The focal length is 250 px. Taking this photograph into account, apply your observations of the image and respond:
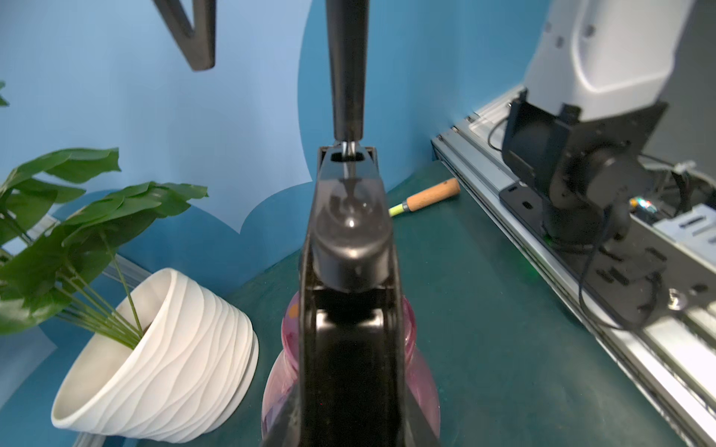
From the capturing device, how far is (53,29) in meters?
0.276

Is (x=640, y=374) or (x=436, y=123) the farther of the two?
(x=436, y=123)

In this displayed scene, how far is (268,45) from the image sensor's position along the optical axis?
1.037 ft

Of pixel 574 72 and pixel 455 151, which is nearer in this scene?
pixel 574 72

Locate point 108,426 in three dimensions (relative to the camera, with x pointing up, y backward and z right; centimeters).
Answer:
(-18.4, -26.6, -26.2)

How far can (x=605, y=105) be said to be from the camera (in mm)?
146

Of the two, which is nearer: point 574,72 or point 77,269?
point 574,72

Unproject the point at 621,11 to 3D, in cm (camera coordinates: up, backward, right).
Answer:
(10.9, -12.6, 13.4)

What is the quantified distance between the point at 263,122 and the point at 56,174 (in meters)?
0.238

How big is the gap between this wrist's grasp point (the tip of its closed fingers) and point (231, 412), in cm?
35.6

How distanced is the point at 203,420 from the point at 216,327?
0.367 feet

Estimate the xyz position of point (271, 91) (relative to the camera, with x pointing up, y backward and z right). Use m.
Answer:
(0.196, -0.347, -0.113)

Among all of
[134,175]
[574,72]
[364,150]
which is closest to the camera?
[364,150]

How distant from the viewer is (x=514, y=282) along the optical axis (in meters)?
0.269

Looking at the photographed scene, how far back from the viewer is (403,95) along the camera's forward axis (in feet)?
1.267

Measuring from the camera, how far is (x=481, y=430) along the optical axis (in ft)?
0.703

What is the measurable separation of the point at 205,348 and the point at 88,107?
0.328 m

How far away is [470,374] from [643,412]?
0.114m

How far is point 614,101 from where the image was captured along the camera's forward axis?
0.145 meters

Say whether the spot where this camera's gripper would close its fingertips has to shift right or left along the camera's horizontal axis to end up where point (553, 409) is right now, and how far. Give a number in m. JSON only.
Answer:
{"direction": "right", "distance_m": 0.161}

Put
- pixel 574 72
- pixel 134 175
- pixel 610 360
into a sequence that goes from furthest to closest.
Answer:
pixel 134 175 → pixel 610 360 → pixel 574 72

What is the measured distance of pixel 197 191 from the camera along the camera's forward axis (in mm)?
348

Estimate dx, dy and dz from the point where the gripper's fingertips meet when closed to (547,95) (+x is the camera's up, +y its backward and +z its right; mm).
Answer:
(144, -74, 132)

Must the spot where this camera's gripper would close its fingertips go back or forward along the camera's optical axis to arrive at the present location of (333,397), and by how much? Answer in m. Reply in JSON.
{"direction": "back", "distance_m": 0.037}

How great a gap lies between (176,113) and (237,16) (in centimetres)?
14.5

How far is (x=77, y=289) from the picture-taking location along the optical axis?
288 millimetres

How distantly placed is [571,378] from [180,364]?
38.8cm
